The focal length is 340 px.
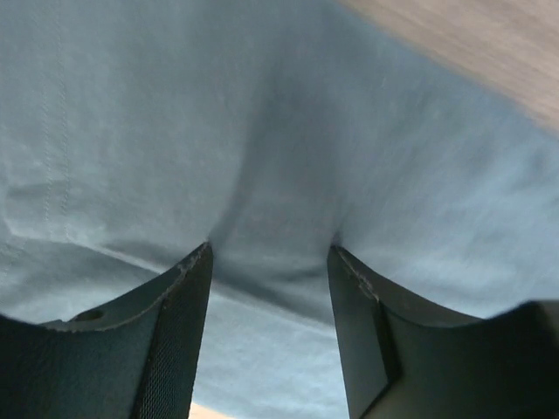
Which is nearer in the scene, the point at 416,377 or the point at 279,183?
the point at 416,377

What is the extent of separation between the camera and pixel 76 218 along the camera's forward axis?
0.145m

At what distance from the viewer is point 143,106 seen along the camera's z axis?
12.6 centimetres

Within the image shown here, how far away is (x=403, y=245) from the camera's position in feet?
0.485

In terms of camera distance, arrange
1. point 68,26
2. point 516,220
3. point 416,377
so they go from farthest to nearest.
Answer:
point 516,220
point 68,26
point 416,377

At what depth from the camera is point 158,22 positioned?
113mm

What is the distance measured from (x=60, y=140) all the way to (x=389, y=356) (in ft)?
0.451

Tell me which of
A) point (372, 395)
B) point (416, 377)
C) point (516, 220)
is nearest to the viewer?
point (416, 377)

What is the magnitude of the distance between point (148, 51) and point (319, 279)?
0.374ft

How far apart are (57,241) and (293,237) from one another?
0.105 metres

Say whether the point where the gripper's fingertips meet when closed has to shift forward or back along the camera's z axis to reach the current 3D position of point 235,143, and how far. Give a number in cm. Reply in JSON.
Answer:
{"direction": "back", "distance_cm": 1.9}

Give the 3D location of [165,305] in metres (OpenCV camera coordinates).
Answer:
(-0.029, 0.024, 0.085)

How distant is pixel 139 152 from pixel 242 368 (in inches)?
4.87

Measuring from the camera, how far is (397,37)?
0.372 feet

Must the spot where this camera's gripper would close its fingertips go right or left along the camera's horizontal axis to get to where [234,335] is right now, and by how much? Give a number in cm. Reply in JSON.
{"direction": "left", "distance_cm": 2.0}

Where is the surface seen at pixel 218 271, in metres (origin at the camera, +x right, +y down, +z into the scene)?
(-0.028, 0.027, 0.155)

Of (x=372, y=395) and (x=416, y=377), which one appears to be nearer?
(x=416, y=377)

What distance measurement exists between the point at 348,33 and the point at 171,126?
71 mm

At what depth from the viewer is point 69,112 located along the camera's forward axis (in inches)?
5.02

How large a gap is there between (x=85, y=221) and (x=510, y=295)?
0.193 meters

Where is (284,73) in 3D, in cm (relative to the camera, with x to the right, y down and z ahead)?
(0.1, -4.8, 11.9)

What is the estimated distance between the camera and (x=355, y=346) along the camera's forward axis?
0.338ft

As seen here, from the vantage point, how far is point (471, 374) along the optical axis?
5.0cm

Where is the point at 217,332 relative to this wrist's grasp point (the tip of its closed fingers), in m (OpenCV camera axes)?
(-0.028, 0.042, 0.022)

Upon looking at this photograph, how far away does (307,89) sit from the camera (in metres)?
0.121

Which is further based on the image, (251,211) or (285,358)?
(285,358)

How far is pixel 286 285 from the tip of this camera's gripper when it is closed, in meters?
0.019
